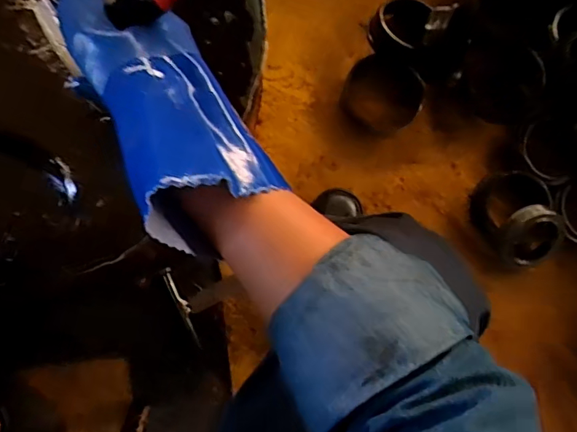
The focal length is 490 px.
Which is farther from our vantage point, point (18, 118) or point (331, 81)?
point (331, 81)

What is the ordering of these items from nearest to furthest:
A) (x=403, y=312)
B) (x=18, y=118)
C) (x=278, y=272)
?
(x=403, y=312)
(x=278, y=272)
(x=18, y=118)

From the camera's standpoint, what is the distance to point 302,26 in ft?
2.609

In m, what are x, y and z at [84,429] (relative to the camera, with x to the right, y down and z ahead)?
(-0.297, 0.312, 0.726)

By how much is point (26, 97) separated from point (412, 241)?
1.309ft

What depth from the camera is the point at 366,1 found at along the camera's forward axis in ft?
2.699

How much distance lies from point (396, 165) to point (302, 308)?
0.562 metres

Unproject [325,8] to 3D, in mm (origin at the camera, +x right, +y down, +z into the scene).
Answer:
(62, -346, 807)

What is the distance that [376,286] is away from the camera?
0.255 meters

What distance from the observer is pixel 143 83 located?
0.944 ft

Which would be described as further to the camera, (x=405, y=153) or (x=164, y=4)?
(x=405, y=153)

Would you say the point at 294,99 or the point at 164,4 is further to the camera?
the point at 294,99

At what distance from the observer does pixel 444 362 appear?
23.8 cm

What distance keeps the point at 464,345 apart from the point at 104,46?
0.270 m

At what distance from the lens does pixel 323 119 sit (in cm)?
78.2

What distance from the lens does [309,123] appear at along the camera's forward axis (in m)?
0.784

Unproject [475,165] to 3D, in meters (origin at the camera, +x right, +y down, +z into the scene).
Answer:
(0.306, -0.083, 0.779)

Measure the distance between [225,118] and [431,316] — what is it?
0.542ft

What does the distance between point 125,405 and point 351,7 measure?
0.732 metres

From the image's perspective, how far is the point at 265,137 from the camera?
2.555 ft

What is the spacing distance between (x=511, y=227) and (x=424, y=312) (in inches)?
21.29

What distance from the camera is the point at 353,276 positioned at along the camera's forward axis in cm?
25.8

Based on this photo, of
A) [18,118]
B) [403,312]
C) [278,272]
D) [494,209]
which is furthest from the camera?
[494,209]
